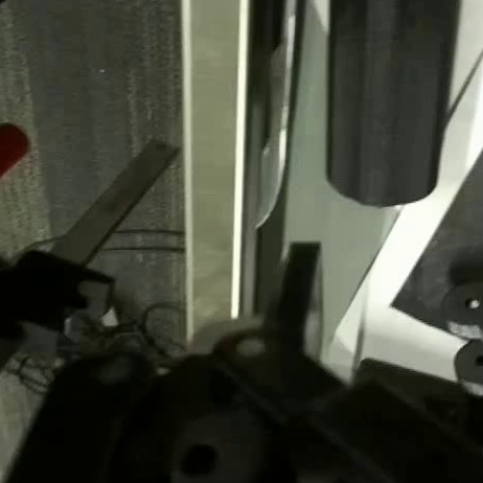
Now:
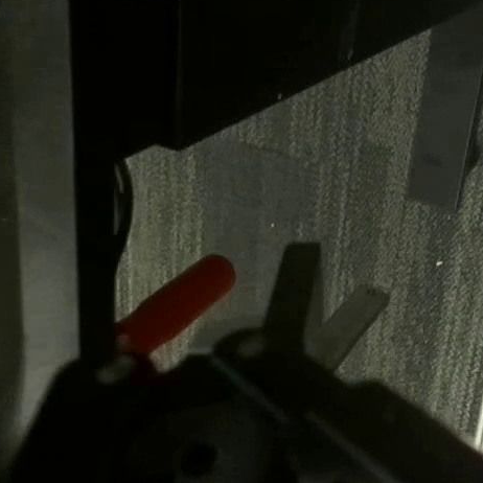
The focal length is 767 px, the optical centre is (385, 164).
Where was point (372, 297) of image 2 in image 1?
[161, 151]
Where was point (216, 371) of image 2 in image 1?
on the gripper
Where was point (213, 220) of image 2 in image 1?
[39, 68]
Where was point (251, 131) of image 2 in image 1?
out of view
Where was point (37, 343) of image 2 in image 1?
out of view
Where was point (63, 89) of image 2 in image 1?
out of view
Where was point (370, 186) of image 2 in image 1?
hidden
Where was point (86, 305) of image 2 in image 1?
out of view
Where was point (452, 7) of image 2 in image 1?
out of view
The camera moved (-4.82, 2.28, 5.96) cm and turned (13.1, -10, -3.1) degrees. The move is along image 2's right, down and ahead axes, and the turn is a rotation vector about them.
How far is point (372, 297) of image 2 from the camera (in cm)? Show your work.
Match in image 1: (161, 151)
Lens distortion: small
With the camera's turn undone = (161, 151) rotated by (-13.1, 10, 3.1) degrees = (294, 318)
Parallax in x = 294 - 372 = -78 px
Pixels from centre = 294 - 385 = -91 px
Depth = (focal length × move right - pixels from centre × move ahead) / parallax = (767 × (-4.82) - (-91) × 5.96) / (-78) = (-3696.94 - (-542.36)) / (-78) = -3154.58 / (-78) = 40.4 cm
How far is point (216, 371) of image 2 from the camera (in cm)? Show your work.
Match in image 1: it moves with the camera, so can't triangulate
Depth ≈ 11.0 cm
